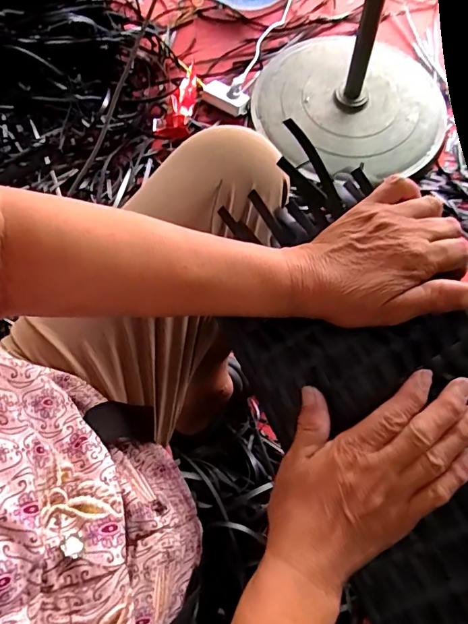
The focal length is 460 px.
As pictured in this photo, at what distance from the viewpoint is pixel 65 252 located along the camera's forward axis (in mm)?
292

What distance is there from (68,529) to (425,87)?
1.19 m

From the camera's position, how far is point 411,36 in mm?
1228

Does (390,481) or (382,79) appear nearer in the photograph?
(390,481)

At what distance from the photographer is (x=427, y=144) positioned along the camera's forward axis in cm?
101.8

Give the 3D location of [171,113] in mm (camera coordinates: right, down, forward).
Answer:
(-138, -438, 1007)

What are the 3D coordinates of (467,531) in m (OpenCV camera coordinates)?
(0.164, 0.154, 0.320)

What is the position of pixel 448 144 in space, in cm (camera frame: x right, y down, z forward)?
(49.5, -38.7, 105.4)

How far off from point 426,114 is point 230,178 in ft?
2.68

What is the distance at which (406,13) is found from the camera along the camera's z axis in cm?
123.0

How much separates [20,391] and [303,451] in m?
0.19

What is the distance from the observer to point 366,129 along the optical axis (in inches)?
39.99

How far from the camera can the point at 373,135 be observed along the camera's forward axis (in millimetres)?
1013

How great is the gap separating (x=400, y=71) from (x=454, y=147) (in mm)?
218

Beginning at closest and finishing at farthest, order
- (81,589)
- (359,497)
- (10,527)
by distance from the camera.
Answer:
(10,527), (81,589), (359,497)

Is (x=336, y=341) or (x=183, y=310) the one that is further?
(x=336, y=341)

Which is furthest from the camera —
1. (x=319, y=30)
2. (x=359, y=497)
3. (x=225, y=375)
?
(x=319, y=30)

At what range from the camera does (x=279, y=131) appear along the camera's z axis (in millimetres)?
1054

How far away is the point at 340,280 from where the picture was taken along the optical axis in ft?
1.09

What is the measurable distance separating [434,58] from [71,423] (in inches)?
51.85

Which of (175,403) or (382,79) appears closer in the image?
(175,403)

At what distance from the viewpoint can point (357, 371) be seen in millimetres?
358

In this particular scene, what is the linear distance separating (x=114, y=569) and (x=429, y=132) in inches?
42.70
